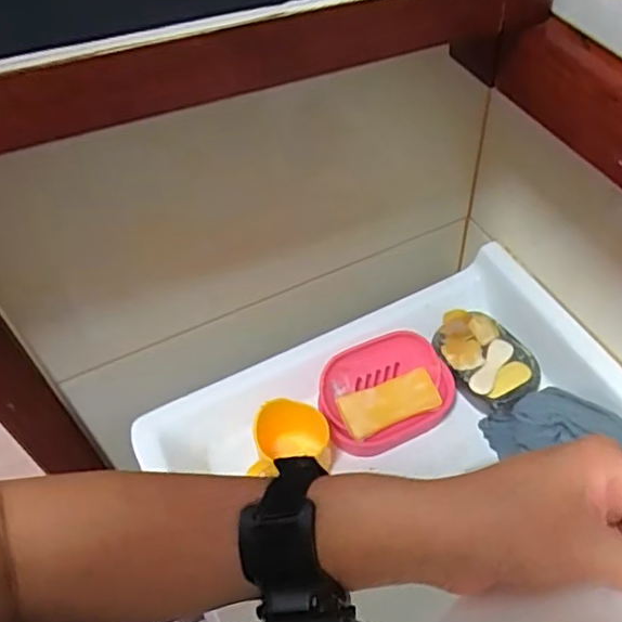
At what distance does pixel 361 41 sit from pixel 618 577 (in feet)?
1.119

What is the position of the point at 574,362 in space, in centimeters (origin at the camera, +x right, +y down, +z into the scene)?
(31.4, 6.1, 72.8)

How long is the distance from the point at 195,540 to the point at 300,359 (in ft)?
1.532

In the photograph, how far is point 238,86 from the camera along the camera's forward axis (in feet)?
1.336

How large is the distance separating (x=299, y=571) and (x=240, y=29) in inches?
11.80

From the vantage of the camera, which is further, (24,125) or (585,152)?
(585,152)

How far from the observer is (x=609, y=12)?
1.359 ft

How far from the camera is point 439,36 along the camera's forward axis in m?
0.442

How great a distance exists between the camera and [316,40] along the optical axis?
409 mm

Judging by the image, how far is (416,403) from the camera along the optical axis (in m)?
0.721

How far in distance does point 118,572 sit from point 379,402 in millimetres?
456

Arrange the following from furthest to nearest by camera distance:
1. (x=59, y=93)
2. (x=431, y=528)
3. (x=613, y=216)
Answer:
(x=613, y=216), (x=59, y=93), (x=431, y=528)

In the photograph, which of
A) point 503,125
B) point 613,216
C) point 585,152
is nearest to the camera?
point 585,152

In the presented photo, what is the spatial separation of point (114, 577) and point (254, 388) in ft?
1.439

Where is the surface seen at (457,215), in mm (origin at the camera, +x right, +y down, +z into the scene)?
(199, -128, 853)

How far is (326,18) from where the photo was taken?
405 millimetres

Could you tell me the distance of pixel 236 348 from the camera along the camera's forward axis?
0.819m

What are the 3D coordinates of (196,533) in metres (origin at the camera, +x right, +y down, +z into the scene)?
(-0.052, 0.103, 0.300)

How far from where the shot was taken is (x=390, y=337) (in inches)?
29.24

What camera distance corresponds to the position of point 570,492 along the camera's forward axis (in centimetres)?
25.3

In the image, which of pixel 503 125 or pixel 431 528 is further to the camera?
pixel 503 125

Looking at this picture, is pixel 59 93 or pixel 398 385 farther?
pixel 398 385

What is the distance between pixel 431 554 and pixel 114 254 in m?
0.476
